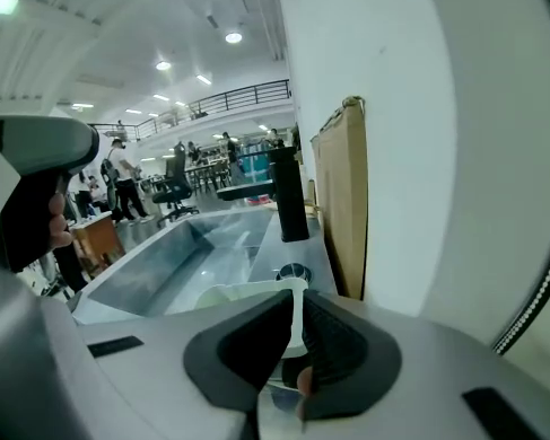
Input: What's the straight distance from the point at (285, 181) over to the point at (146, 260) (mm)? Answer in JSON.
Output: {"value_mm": 448}
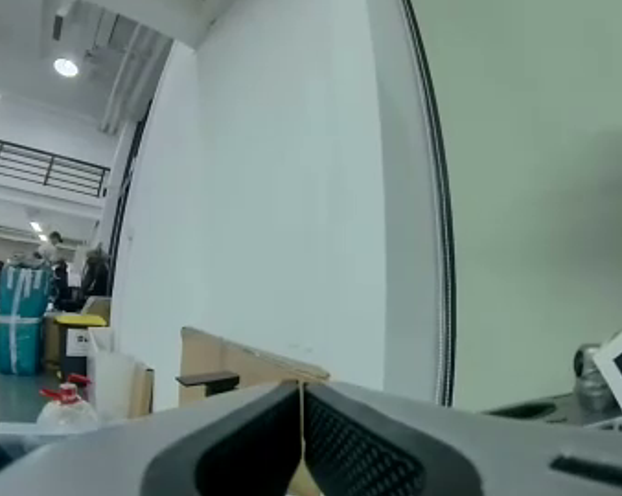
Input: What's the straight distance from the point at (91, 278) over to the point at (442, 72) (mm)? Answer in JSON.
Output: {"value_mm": 4881}
